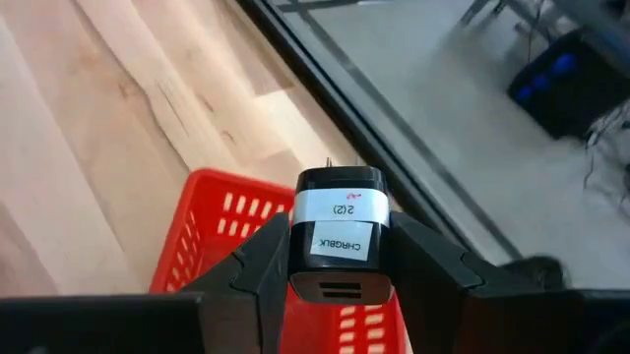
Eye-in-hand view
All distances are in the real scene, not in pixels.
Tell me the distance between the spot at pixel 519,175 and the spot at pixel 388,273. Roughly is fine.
~207 cm

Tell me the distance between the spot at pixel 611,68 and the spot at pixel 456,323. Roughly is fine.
~254 cm

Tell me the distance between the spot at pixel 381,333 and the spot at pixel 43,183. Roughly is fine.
~20 cm

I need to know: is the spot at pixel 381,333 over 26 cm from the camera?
no

